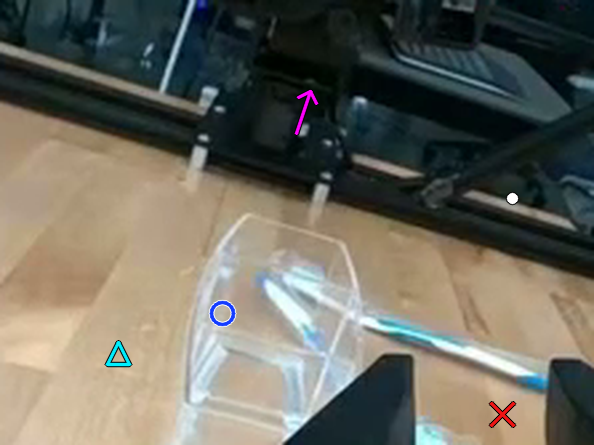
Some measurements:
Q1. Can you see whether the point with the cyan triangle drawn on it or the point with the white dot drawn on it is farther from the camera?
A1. point with the white dot drawn on it

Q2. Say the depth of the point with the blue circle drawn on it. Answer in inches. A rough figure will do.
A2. 20

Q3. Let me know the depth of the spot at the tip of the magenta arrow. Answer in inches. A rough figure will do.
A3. 29

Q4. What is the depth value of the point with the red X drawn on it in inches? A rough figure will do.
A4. 19

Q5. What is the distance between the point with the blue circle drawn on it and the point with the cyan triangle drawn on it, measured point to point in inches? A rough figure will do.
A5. 3

